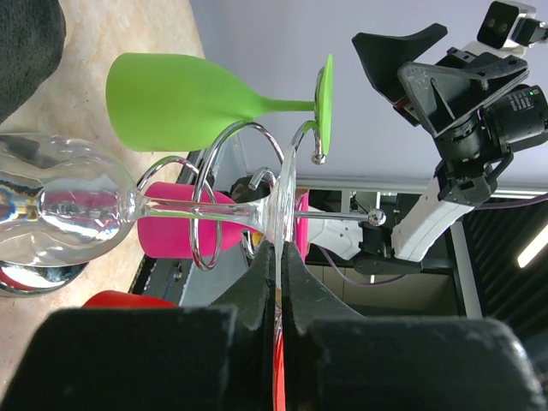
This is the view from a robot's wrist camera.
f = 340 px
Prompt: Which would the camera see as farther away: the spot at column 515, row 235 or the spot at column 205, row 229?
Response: the spot at column 515, row 235

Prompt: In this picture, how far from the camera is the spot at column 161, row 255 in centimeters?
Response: 35cm

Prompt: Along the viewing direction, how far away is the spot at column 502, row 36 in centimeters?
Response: 35cm

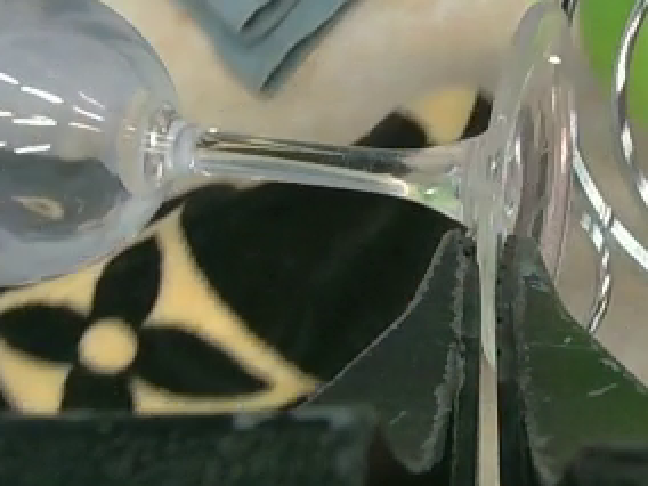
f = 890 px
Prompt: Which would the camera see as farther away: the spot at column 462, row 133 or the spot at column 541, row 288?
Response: the spot at column 462, row 133

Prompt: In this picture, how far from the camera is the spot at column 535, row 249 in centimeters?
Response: 14cm

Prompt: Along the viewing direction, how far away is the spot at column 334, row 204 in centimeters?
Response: 38cm

